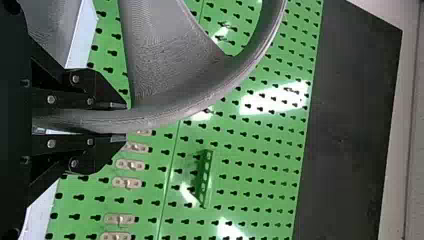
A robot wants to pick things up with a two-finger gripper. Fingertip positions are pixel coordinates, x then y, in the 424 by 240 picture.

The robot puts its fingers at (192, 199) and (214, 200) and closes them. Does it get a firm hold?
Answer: No

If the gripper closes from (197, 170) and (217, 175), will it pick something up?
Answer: Yes

